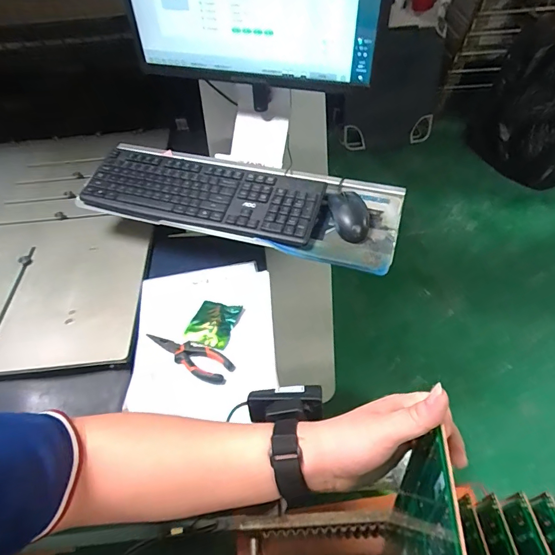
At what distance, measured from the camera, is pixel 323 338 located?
1110 millimetres

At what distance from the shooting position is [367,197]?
2.340 feet

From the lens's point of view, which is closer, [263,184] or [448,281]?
[263,184]

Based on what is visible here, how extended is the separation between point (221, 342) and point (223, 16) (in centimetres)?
52.6

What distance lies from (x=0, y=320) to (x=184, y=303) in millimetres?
335

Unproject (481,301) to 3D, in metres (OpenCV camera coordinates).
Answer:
(0.896, 0.106, 1.742)

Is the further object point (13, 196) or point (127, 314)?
point (13, 196)

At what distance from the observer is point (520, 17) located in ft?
6.982

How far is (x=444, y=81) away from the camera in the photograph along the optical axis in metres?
2.344

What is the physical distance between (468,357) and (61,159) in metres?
1.572

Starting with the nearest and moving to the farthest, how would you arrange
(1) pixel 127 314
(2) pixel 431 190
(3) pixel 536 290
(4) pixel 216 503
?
1. (4) pixel 216 503
2. (1) pixel 127 314
3. (3) pixel 536 290
4. (2) pixel 431 190

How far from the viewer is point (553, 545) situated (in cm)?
41.6

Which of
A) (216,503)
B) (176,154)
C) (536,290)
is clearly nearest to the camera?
(216,503)

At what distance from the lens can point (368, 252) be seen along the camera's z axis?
2.104 feet

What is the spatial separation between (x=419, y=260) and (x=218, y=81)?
140.5cm

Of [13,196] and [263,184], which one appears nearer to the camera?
[263,184]

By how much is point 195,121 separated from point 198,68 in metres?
0.478

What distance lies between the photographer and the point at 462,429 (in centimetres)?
140.6

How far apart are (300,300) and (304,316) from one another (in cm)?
5.3

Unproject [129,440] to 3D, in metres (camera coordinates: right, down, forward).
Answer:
(-0.125, 0.137, 0.334)

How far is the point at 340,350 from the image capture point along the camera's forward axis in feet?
5.251

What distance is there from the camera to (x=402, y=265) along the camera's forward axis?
5.851ft

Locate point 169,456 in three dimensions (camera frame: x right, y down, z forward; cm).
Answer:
(-9.0, 14.9, 32.8)
